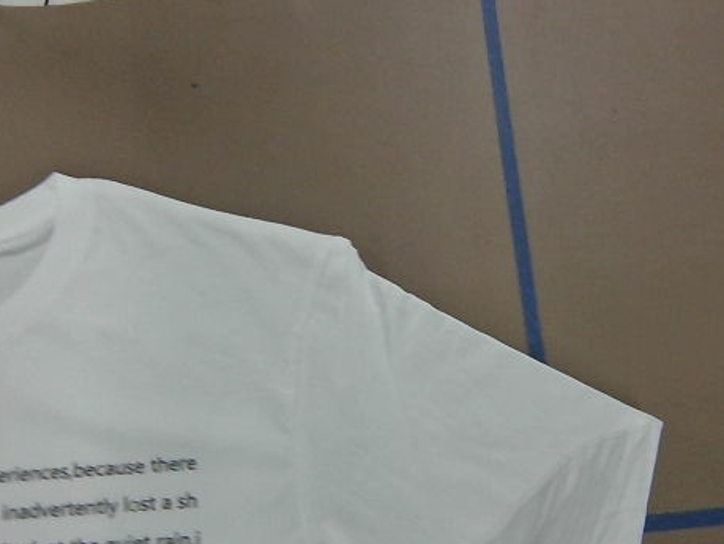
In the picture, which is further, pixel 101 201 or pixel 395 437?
pixel 101 201

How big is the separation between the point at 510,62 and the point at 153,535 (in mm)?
388

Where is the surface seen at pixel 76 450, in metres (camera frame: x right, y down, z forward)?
(-0.180, 0.113, 0.469)

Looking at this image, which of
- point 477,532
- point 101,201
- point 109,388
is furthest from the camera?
point 101,201

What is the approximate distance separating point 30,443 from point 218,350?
132 millimetres

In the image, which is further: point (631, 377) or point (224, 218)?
point (224, 218)

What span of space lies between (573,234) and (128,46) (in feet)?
1.13

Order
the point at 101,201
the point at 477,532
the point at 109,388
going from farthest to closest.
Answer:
1. the point at 101,201
2. the point at 109,388
3. the point at 477,532

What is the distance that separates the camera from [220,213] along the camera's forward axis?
1.637 ft

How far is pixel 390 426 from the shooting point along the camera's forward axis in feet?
1.48

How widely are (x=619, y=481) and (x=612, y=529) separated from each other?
0.03 meters

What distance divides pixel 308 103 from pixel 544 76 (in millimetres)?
165

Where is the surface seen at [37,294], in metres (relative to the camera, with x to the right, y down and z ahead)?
(-0.218, 0.015, 0.500)

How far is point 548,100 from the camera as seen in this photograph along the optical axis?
49.5 centimetres

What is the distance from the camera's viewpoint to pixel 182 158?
0.51 metres

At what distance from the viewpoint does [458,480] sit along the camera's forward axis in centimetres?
44.0

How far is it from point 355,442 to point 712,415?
0.22 meters

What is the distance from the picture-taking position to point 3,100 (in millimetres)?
539

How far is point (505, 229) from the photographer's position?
476 millimetres

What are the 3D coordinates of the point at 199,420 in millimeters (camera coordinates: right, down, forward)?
(-102, 93, 465)

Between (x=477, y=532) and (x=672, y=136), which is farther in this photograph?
(x=672, y=136)

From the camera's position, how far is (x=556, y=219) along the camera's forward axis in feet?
1.55

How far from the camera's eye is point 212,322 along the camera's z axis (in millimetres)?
481
